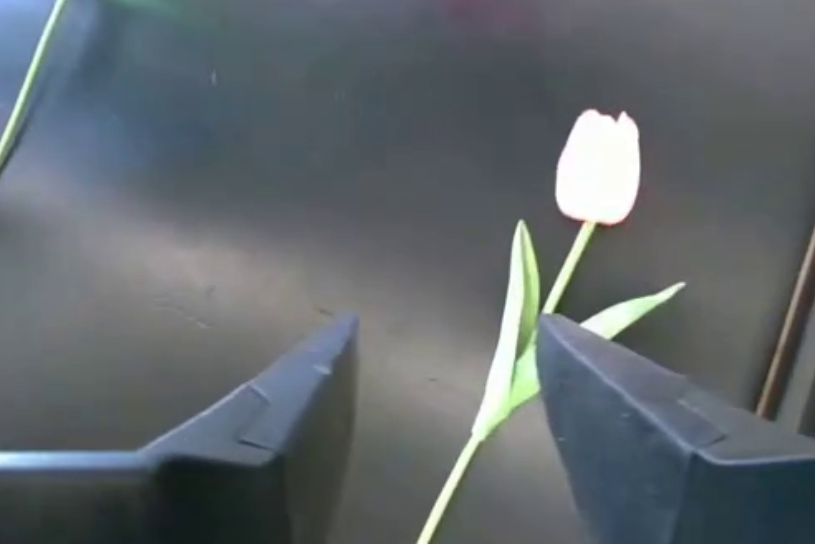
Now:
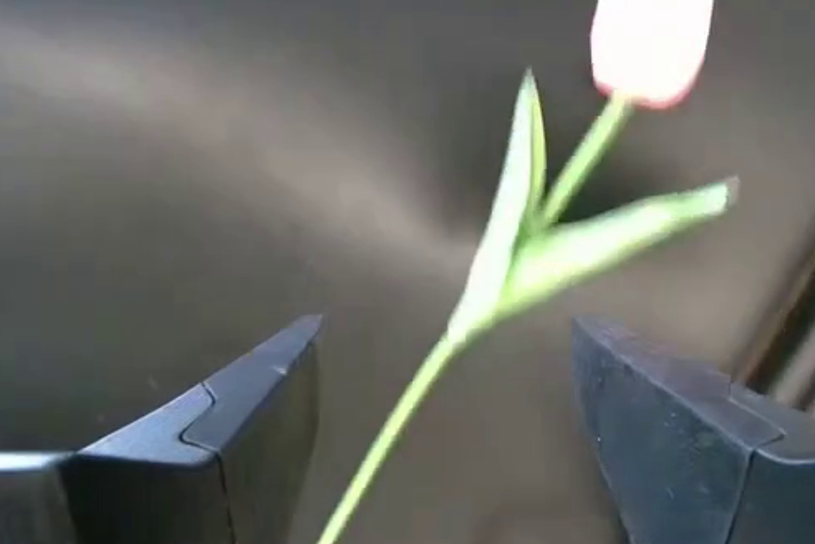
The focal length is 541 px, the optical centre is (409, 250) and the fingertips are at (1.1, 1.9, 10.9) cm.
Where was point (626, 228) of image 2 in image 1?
[603, 320]
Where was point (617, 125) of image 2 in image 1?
[586, 241]
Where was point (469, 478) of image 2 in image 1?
out of view
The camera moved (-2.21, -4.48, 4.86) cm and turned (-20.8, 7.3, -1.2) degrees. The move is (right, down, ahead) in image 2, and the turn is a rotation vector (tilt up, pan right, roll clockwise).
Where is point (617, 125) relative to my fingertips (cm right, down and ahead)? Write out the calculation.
Match in image 1: (586, 241)
Lens distortion: small
Without the rotation = (586, 241) rotated by (20.8, -7.3, 1.2) degrees = (524, 41)
Shift in x = 524 − 617 = -93 px
Pixels from centre = 524 − 409 = 115 px
Depth = (focal length × move right − pixels from centre × move ahead) ÷ shift = (541 × (-2.21) − 115 × 4.86) ÷ (-93) = (-1195.61 − 558.9) ÷ (-93) = -1754.51 ÷ (-93) = 18.9 cm
Right of the camera = (x − centre x) × depth ÷ focal length = (617 − 409) × 18.9 ÷ 541 = 7.3 cm
Down from the camera = (y − centre y) × depth ÷ focal length = (125 − 250) × 18.9 ÷ 541 = -4.4 cm
Offset = (right, down, depth) − fingertips = (7.3, -4.4, 18.9) − (1.1, 1.9, 10.9) = (6.2, -6.3, 8.0) cm
Between the fingers? no
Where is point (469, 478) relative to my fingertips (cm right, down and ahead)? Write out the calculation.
Match in image 1: out of view, so can't triangulate
Depth by eye ≈ 24.1 cm
Right of the camera = (x − centre x) × depth ÷ focal length = (469 − 409) × 24.1 ÷ 541 = 2.7 cm
Down from the camera = (y − centre y) × depth ÷ focal length = (478 − 250) × 24.1 ÷ 541 = 10.2 cm
Offset = (right, down, depth) − fingertips = (2.7, 10.2, 24.1) − (1.1, 1.9, 10.9) = (1.6, 8.3, 13.2) cm
Between the fingers? no
